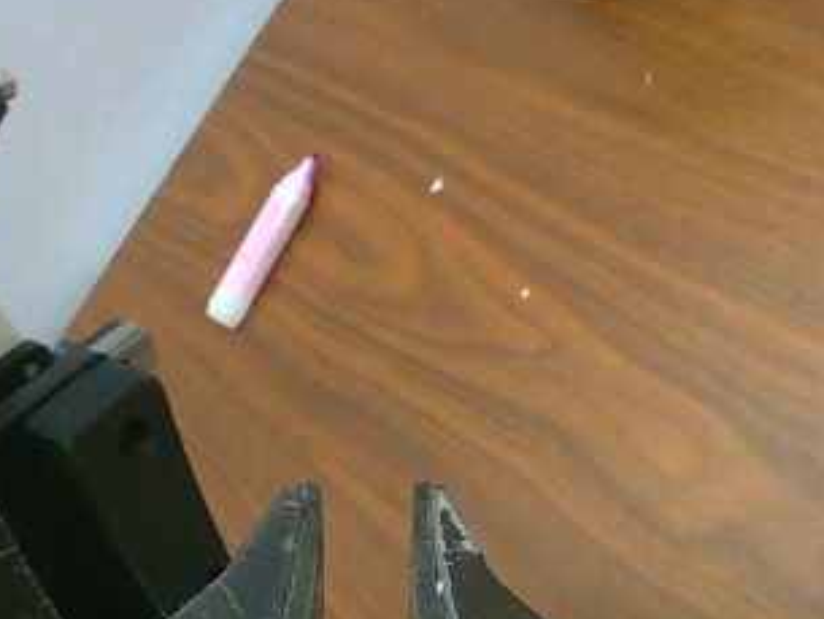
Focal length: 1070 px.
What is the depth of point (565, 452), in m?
0.401
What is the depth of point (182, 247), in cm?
62.8
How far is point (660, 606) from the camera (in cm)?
35.5
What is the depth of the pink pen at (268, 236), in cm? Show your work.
Actual size ≈ 10.1 cm
Endpoints: (220, 320), (316, 154)
Apparent size = √((316 - 220)² + (320 - 154)²) = 192 px
Depth = focal length · actual size / apparent size = 1070 · 10.1 / 192 = 56.3 cm
